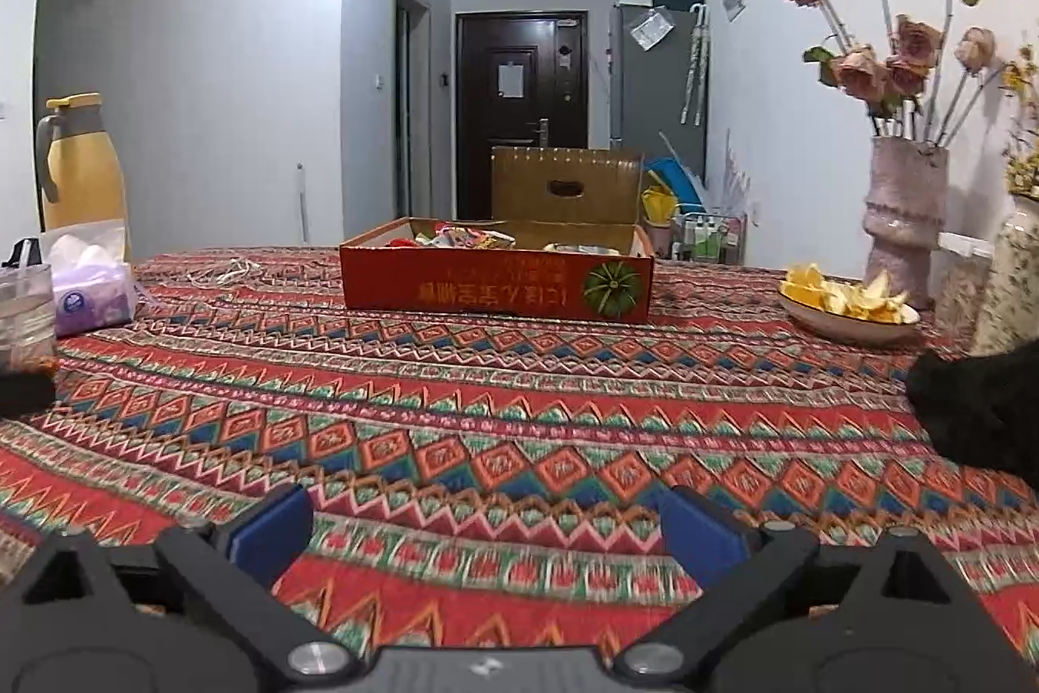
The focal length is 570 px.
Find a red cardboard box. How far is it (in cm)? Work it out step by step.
Pixel: (527, 278)
Opposite edges: (341, 259), (652, 275)
Size in the image = √((652 - 341)² + (275 - 259)²) = 311 px
Physical size ≈ 31.7 cm
Distance = focal length × physical size / size in the image = 570 × 31.7 / 311 = 58.1 cm
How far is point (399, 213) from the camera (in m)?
3.900
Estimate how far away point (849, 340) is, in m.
0.494
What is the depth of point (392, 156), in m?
3.616
